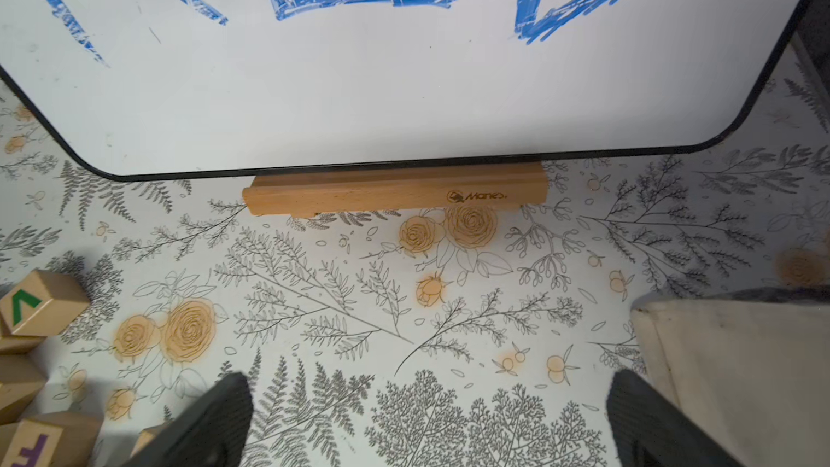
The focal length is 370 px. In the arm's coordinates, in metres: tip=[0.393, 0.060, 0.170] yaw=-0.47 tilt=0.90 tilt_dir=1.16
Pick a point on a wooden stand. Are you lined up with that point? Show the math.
Wooden stand: at (491, 185)
Where the gripper would land, going straight down: (446, 376)
Error right in the picture ≈ 0.031 m
Error up in the picture ≈ 0.098 m
Picture right, in the arm's axes = (cos(yaw), sin(yaw)) = (cos(-0.47), sin(-0.47)) = (0.892, -0.453)
Picture up, in the arm's axes = (-sin(yaw), cos(yaw)) = (0.453, 0.892)
Move = error right * picture right + error up * picture up = 0.031 * (0.892, -0.453) + 0.098 * (0.453, 0.892) = (0.072, 0.073) m
New position = tip + move = (0.393, 0.060) + (0.072, 0.073) = (0.465, 0.133) m
Distance to move = sqrt(0.072^2 + 0.073^2) = 0.103 m
Lined up (within 0.02 m)? 0.103 >= 0.02, so no
